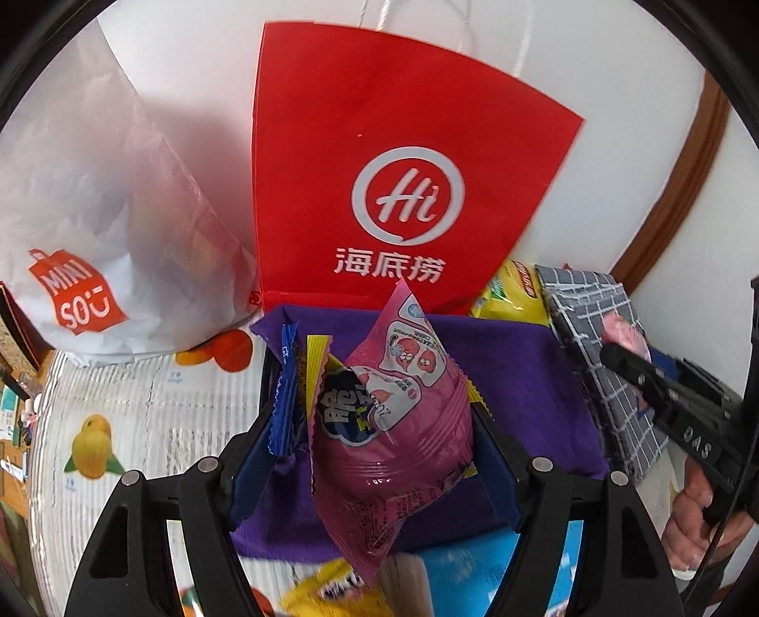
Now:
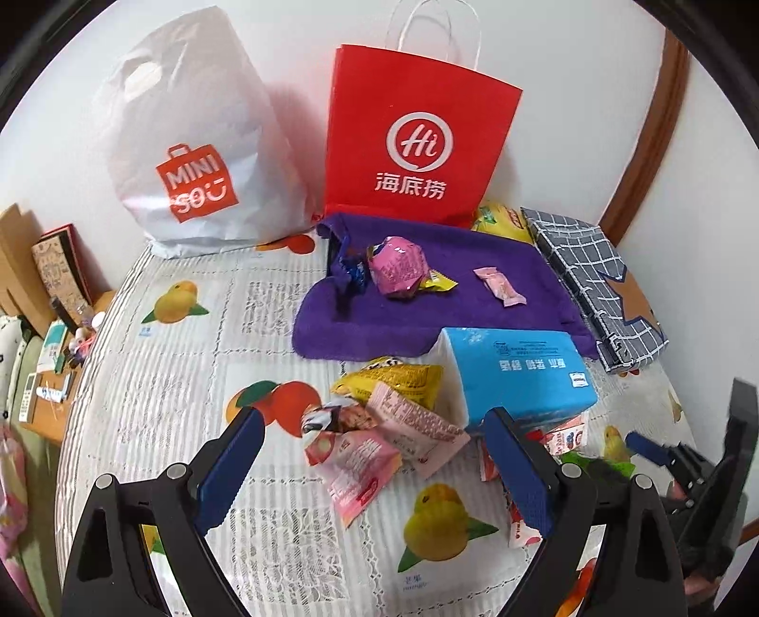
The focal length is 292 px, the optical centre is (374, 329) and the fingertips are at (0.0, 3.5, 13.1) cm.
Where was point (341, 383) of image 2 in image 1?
[291, 606]
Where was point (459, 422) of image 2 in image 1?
out of view
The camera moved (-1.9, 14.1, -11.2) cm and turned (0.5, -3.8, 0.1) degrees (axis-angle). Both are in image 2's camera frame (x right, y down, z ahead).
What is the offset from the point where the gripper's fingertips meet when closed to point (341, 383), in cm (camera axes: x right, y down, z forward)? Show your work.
Match in image 1: (291, 606)
Lens distortion: too large to triangulate
Depth ≈ 23.4 cm
Right of the camera = (x - centre x) * depth / focal length = (341 - 374) * 23.4 / 292 = -2.6 cm
Down from the camera = (y - centre y) * depth / focal length = (383 - 329) * 23.4 / 292 = 4.3 cm
Offset = (right, down, depth) - fingertips = (-2.6, 4.3, 23.4) - (0.0, 3.5, 13.1) = (-2.6, 0.8, 10.3) cm
Between the fingers? no
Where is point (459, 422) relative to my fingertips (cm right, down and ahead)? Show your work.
Match in image 1: out of view, so can't triangulate
Depth ≈ 19.9 cm
Right of the camera ≈ 6.2 cm
Down from the camera ≈ 6.7 cm
Offset = (right, down, depth) - fingertips = (6.2, 6.7, 19.9) - (0.0, 3.5, 13.1) = (6.2, 3.2, 6.8) cm
Between the fingers? no
